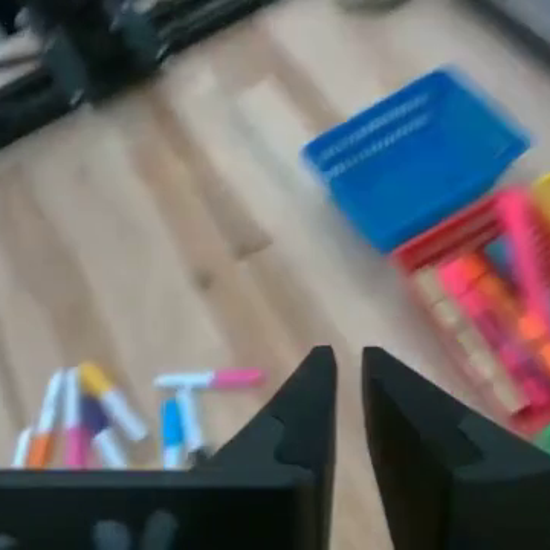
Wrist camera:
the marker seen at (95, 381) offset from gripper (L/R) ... left: 18 cm
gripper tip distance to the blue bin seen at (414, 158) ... 39 cm
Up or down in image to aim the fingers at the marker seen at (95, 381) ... down
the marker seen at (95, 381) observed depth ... 41 cm
